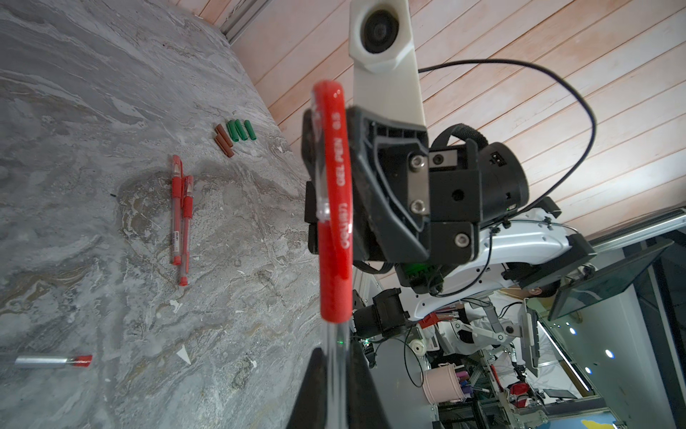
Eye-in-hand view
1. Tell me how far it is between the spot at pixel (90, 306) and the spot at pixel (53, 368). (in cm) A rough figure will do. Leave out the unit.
4
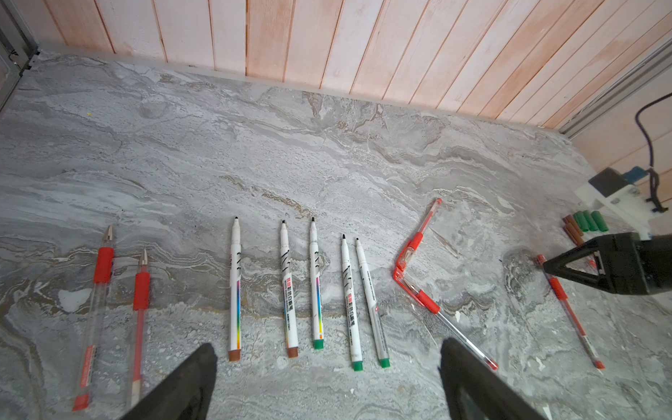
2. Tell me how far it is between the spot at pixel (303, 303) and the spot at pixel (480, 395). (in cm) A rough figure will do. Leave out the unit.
20
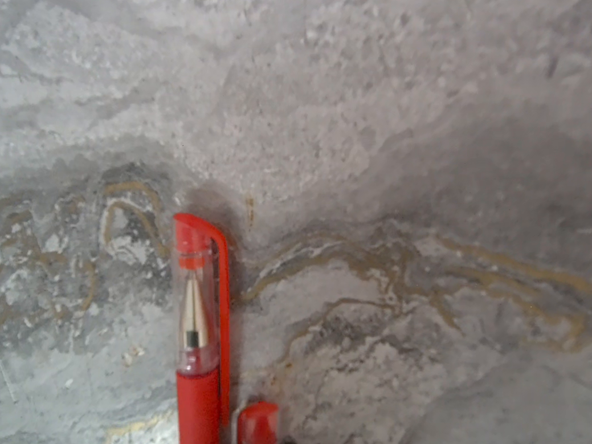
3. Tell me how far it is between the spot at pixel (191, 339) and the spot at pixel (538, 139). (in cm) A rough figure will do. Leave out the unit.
9
